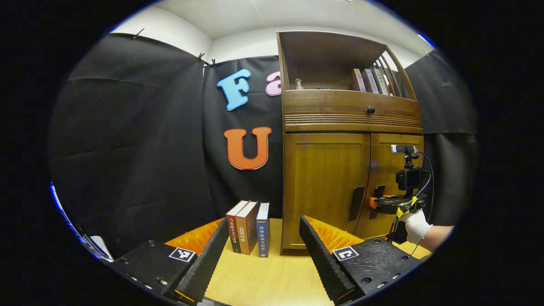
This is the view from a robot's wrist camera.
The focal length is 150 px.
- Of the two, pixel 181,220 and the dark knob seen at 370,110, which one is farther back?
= pixel 181,220
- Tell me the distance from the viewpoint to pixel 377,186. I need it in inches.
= 14.8
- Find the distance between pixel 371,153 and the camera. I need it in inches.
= 14.8
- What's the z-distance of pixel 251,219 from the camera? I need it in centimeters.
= 50.2
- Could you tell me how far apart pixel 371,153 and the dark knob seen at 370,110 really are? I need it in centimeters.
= 14.9
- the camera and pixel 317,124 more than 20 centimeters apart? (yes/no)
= Yes.
